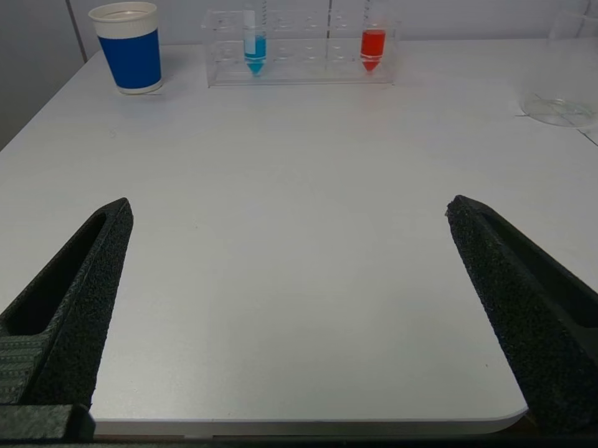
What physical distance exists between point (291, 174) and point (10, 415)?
13.10 inches

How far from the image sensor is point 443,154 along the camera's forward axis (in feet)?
1.352

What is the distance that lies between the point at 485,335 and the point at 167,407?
0.637 feet

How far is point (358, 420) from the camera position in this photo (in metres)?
0.216

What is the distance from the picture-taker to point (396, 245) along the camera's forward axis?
314mm

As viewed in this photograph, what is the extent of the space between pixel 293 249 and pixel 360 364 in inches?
3.95

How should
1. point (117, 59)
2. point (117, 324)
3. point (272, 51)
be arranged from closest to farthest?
point (117, 324) → point (117, 59) → point (272, 51)

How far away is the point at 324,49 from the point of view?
0.582 metres

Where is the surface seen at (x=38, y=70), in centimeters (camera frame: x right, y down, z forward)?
(-47.6, -28.2, 68.7)

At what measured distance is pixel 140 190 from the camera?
0.353 metres

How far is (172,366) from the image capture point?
23.3cm

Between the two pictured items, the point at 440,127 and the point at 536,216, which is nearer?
the point at 536,216

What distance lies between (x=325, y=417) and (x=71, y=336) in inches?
6.74

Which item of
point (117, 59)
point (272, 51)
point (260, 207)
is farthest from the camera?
point (272, 51)

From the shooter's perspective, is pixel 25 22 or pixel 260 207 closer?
pixel 260 207

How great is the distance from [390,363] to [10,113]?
0.865 metres

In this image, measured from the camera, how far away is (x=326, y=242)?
0.313m

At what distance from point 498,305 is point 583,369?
2.7 cm

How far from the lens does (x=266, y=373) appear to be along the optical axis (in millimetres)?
233

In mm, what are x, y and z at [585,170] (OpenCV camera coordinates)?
(266, -50, 396)

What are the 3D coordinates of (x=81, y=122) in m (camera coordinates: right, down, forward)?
(-0.253, -0.119, 0.445)

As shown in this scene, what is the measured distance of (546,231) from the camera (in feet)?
1.086

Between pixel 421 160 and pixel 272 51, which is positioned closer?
pixel 421 160
